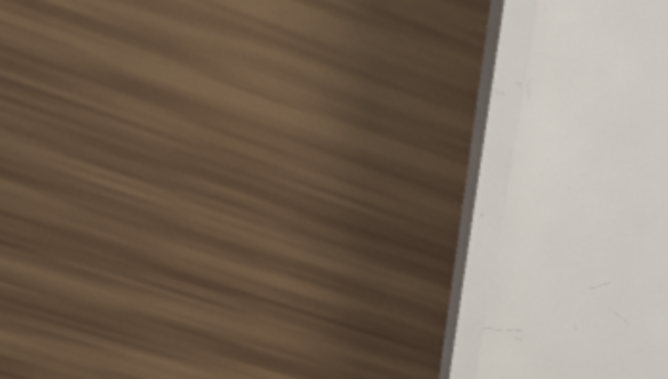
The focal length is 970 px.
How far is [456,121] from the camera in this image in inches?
10.21

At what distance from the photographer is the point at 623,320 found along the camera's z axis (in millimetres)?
287

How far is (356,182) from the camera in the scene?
0.273 m

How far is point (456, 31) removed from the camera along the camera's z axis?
0.805 feet
